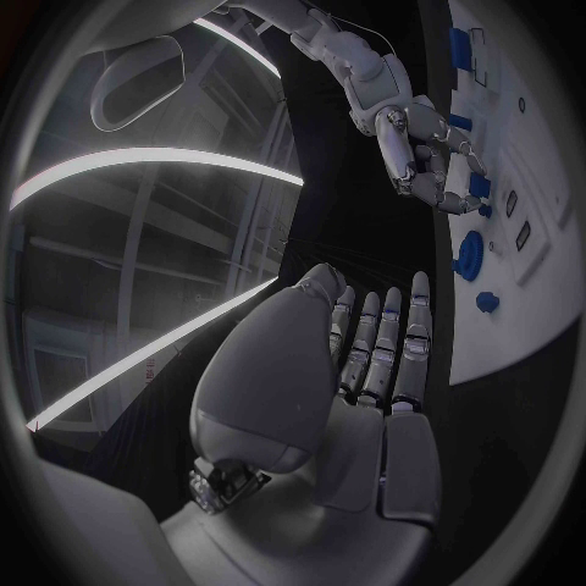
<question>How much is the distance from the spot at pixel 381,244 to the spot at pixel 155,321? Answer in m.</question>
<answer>2.57 m.</answer>
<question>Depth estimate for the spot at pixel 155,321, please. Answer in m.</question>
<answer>1.71 m.</answer>
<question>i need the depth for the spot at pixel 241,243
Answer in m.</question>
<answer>2.34 m.</answer>
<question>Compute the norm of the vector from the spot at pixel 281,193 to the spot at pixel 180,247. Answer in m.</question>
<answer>1.90 m.</answer>
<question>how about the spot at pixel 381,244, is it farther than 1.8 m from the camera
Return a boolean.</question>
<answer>False</answer>
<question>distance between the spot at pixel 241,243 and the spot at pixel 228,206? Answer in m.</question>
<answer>0.50 m.</answer>
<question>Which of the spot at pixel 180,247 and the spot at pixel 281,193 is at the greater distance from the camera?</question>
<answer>The spot at pixel 281,193.</answer>
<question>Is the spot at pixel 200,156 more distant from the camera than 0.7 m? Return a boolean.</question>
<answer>True</answer>
